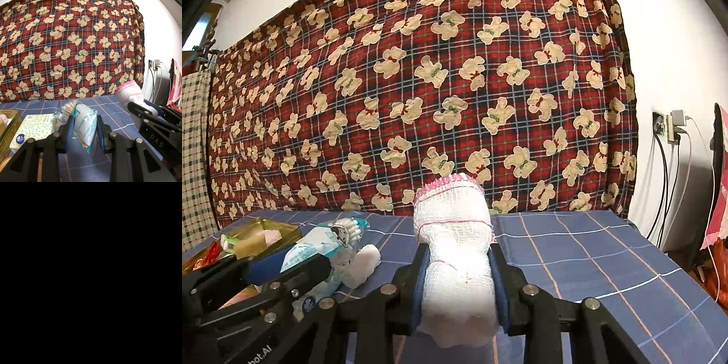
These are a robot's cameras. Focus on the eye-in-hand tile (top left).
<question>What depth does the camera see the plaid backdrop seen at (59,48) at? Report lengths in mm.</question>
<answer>About 370 millimeters from the camera.</answer>
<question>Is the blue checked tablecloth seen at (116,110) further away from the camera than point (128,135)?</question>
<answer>Yes</answer>
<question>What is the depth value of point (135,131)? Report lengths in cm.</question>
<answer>Depth: 23.1 centimeters.</answer>
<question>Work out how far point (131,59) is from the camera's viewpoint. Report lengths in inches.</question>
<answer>That's 21.5 inches.</answer>
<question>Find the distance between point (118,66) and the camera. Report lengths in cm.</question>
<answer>It's roughly 51.1 centimeters from the lens.</answer>
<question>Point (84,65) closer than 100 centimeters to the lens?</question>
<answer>Yes</answer>
